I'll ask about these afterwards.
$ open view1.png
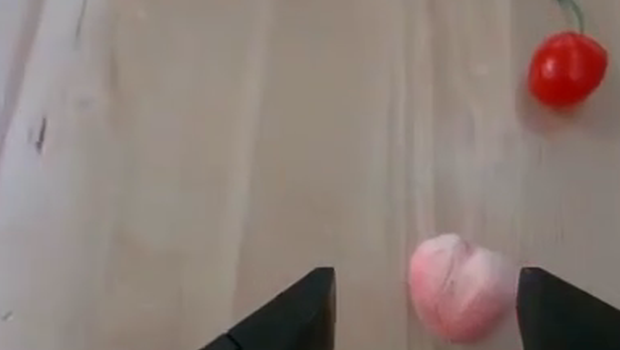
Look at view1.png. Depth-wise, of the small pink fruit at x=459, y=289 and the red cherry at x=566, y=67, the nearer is the small pink fruit.
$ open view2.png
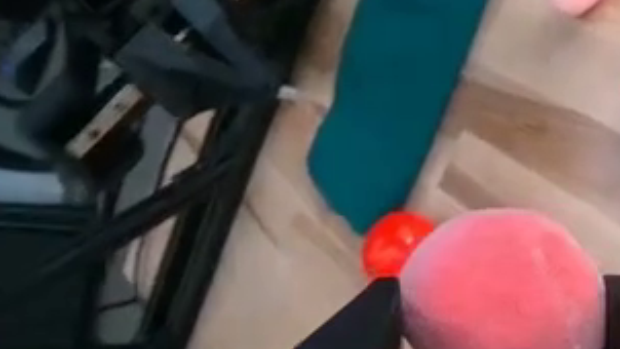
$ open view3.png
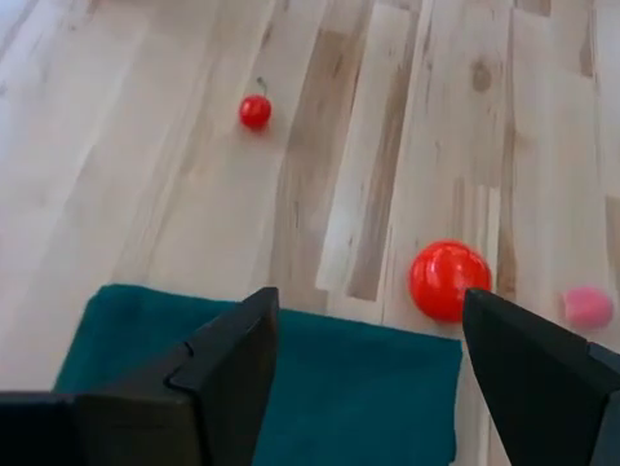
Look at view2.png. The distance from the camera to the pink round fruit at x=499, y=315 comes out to 0.089 metres.
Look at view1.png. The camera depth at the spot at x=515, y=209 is 0.169 metres.
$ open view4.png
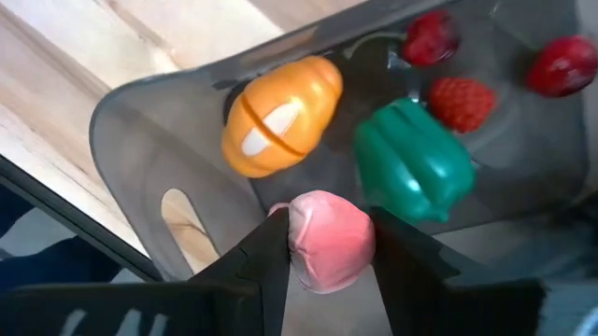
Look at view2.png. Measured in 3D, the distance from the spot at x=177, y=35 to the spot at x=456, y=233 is 0.295 metres.
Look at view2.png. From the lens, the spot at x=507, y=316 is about 0.089 metres away.
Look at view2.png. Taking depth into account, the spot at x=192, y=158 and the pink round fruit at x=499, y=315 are 0.672 metres apart.
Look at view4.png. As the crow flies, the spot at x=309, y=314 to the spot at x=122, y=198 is 0.168 metres.
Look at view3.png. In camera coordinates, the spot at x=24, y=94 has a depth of 0.326 metres.
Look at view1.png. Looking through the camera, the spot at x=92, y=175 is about 0.199 metres away.
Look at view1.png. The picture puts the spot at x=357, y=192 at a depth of 0.181 metres.
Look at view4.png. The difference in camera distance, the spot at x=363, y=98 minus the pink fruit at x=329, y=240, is 0.064 metres.
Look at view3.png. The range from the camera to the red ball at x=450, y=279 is 0.263 metres.
